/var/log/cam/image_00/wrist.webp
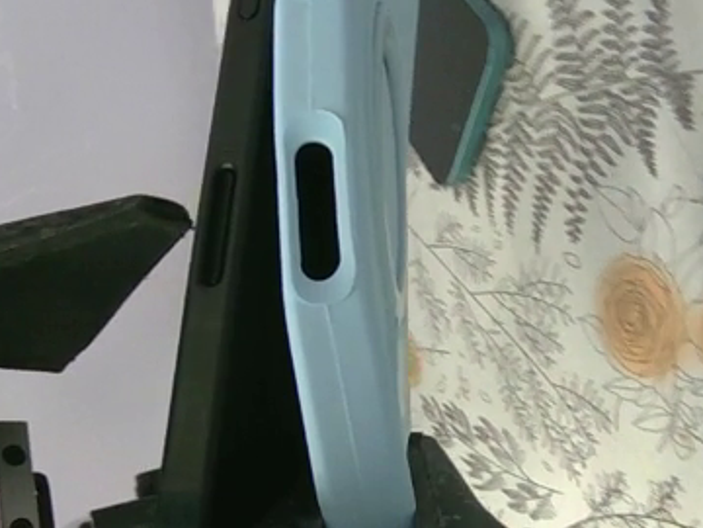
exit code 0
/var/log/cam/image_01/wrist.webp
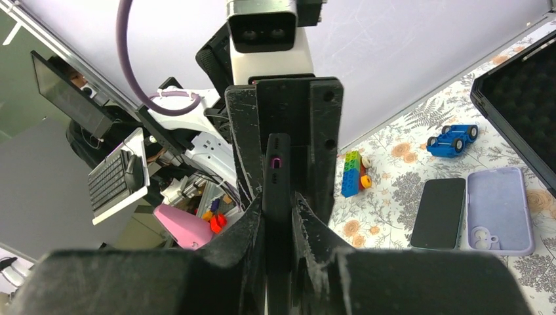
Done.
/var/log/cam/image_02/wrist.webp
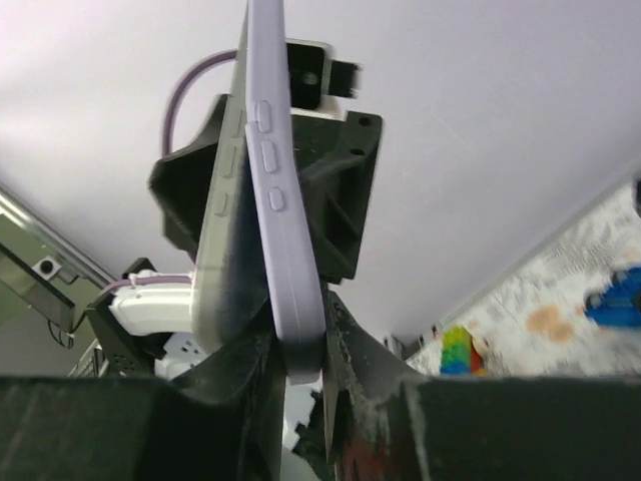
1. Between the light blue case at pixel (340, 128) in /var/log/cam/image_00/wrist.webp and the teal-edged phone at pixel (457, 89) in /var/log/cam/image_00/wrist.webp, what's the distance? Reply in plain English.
That's roughly 22 cm.
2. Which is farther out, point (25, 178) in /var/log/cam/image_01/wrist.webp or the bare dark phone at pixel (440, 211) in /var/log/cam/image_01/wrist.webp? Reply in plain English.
The more distant is point (25, 178) in /var/log/cam/image_01/wrist.webp.
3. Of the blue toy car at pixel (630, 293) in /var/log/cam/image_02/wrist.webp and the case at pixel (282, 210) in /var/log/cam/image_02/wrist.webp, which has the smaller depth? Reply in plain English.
The case is in front.
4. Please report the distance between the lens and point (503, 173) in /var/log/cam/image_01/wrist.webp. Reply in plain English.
The camera is 46 cm from point (503, 173) in /var/log/cam/image_01/wrist.webp.
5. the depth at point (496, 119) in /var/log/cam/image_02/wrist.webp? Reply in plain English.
Close to 69 cm.
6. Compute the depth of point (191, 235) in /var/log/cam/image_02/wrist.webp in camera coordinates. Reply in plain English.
About 21 cm from the camera.
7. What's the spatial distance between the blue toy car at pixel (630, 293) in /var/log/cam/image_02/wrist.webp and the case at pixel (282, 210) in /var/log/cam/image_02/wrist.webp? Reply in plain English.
My estimate is 46 cm.
